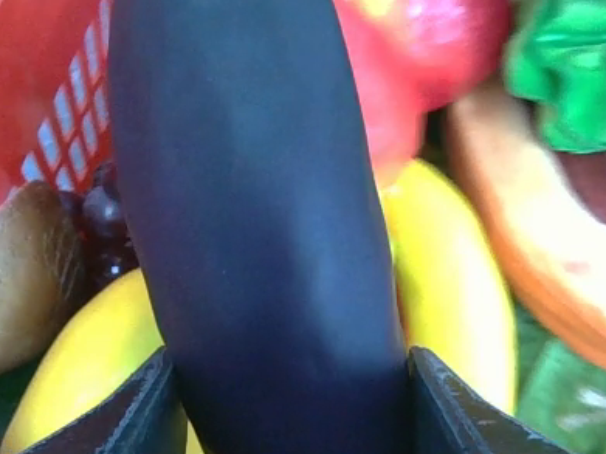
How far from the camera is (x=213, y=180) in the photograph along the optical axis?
0.11m

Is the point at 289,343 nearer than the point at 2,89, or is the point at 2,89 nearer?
the point at 289,343

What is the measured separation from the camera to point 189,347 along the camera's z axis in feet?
0.40

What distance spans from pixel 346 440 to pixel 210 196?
1.98 inches

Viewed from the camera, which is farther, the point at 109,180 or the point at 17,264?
the point at 109,180

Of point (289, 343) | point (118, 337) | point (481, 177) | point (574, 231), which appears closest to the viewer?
point (289, 343)

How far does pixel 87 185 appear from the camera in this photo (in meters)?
0.28

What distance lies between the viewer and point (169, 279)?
119 mm

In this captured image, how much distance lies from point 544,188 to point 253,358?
0.500 feet

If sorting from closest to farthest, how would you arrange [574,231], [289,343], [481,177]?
[289,343] → [574,231] → [481,177]

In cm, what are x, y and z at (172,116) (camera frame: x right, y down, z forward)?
(-2.1, -1.8, 11.2)

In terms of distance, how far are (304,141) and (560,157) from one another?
15.8cm

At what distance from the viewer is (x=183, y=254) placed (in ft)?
0.38

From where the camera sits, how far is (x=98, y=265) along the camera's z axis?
0.801 ft

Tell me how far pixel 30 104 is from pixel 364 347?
15.5cm

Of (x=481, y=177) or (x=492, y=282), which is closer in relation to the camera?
(x=492, y=282)

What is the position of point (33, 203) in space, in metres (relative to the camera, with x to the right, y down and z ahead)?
(-0.089, -0.007, 0.223)

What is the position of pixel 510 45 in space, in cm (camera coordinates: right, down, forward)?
(6.6, -5.7, 21.6)

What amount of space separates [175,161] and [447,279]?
0.12 m

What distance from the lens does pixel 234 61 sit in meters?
0.11

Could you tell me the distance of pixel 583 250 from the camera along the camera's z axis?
0.698 feet

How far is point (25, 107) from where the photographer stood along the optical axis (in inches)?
8.57

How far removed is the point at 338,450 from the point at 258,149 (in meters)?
0.06
